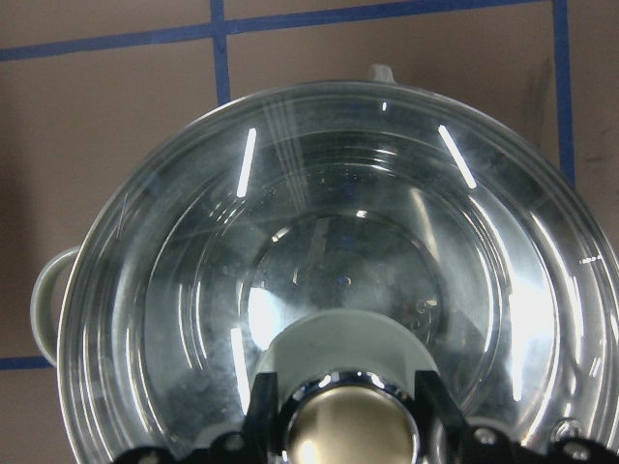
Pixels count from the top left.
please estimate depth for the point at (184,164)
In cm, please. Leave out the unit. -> 21.3
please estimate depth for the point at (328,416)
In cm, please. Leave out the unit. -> 13.6
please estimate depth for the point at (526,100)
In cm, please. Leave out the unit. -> 31.5
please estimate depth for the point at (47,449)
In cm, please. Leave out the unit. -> 35.1
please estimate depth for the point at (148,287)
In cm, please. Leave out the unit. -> 22.7
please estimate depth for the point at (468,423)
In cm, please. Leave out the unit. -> 11.9
